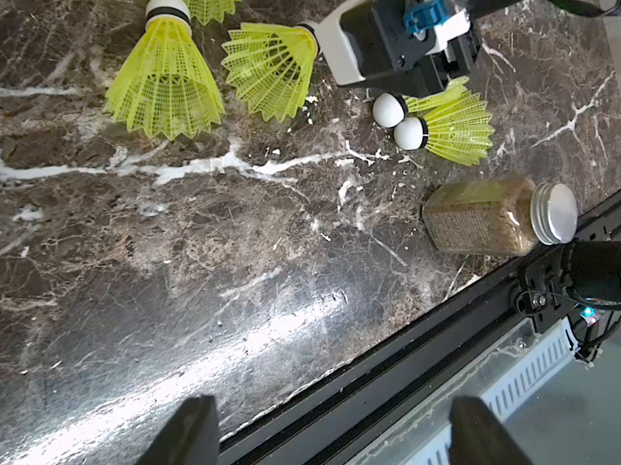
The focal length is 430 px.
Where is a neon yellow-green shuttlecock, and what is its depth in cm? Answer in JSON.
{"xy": [453, 131], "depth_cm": 36.8}
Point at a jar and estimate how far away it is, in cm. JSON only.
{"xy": [496, 216], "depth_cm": 32.6}
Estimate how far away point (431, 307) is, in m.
0.385
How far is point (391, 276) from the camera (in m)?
0.363
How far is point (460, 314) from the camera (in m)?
0.405
